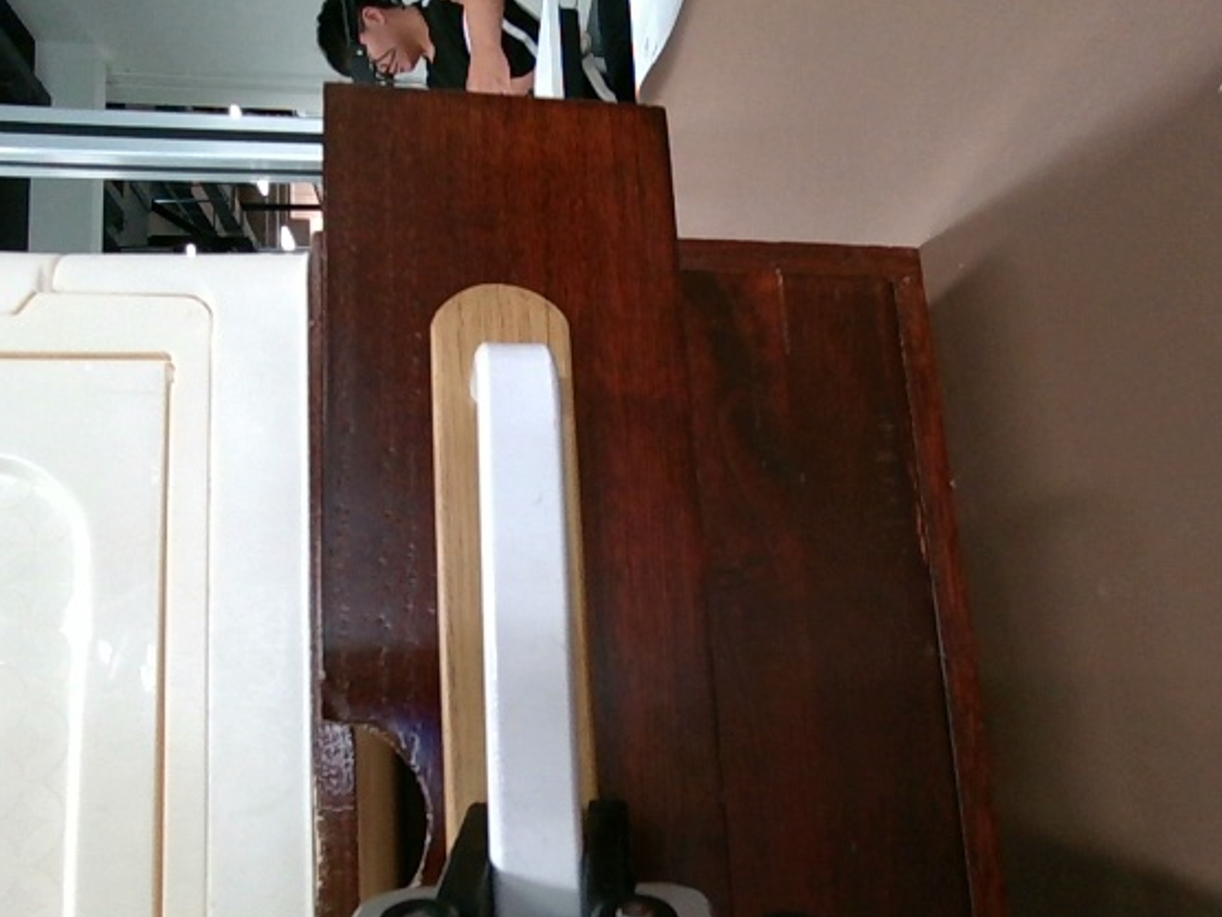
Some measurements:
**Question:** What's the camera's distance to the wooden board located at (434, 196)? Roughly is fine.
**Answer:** 0.18 m

